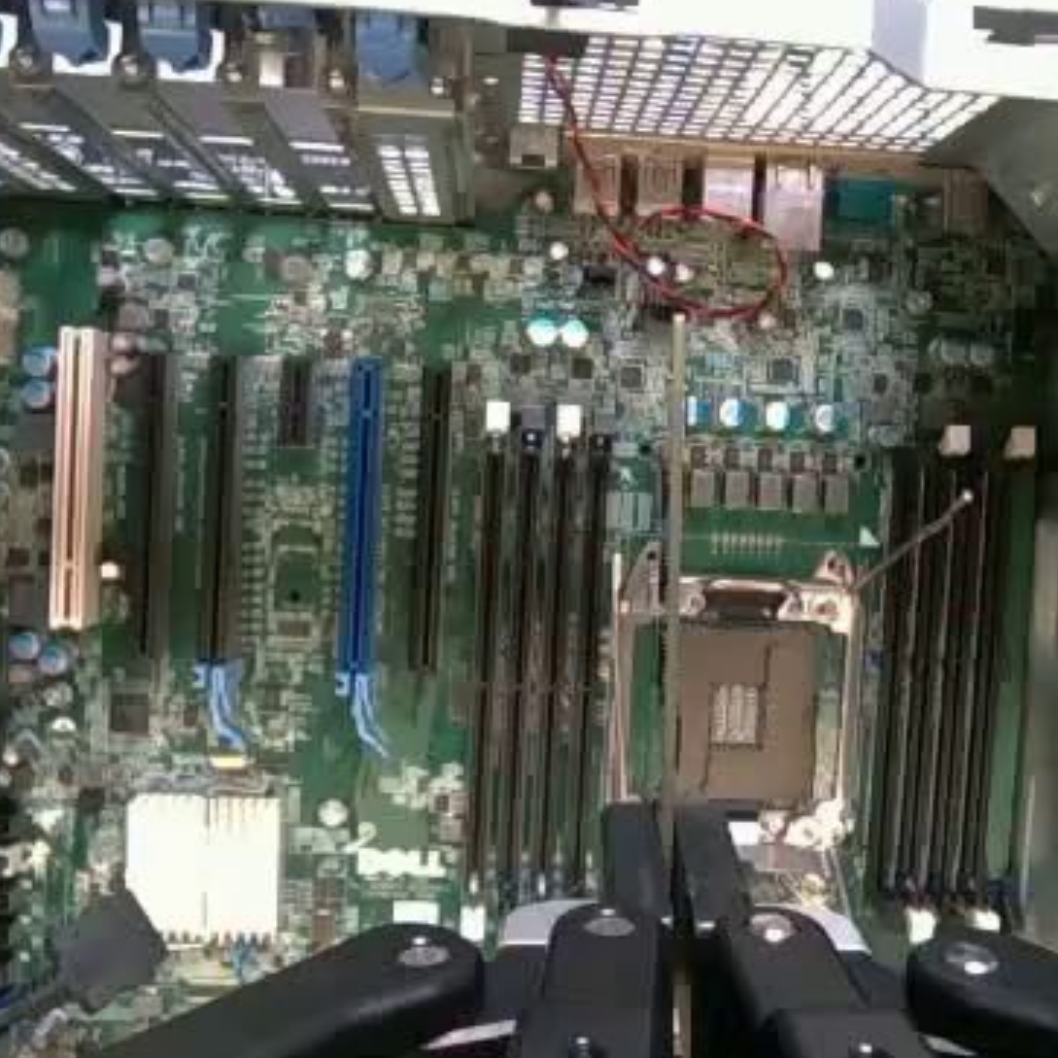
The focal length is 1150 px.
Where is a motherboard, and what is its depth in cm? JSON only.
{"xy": [324, 482], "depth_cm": 34.1}
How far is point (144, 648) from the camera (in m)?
0.330
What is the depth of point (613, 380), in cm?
34.6
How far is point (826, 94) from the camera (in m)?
0.263
